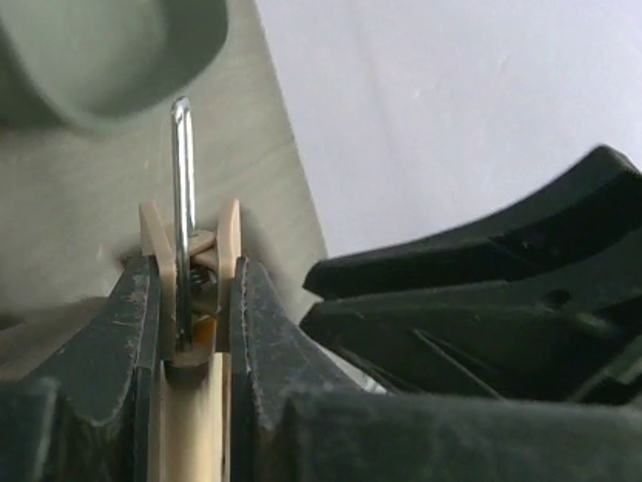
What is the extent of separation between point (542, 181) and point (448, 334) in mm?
540

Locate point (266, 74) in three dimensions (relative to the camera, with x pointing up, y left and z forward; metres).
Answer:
(0.176, 0.059, 0.700)

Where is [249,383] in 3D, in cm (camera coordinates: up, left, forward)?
(-1.7, 0.9, 7.9)

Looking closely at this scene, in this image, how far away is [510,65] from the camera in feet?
2.328

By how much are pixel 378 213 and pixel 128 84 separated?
1.334 ft

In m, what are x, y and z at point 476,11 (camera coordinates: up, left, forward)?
(0.234, -0.155, 0.701)

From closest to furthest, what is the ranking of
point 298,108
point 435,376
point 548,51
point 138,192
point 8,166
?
1. point 435,376
2. point 8,166
3. point 138,192
4. point 548,51
5. point 298,108

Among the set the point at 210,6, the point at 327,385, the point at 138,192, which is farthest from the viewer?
the point at 210,6

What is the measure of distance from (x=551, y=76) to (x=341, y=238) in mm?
280

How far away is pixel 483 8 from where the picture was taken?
0.699m

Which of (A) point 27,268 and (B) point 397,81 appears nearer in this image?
(A) point 27,268

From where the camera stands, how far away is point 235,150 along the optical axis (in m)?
0.602

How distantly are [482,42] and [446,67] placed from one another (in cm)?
4.1

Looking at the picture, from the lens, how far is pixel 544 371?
23.7 cm

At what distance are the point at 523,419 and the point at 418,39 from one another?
28.61 inches

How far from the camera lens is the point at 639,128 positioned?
2.292 feet

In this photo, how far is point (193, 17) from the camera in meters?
0.492

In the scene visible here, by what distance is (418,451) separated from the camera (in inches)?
1.38

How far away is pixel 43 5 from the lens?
15.08 inches

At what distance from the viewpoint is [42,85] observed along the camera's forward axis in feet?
0.948

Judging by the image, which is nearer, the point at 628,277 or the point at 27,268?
the point at 628,277

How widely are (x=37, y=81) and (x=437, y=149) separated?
0.530 m

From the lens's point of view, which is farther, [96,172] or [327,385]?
[96,172]
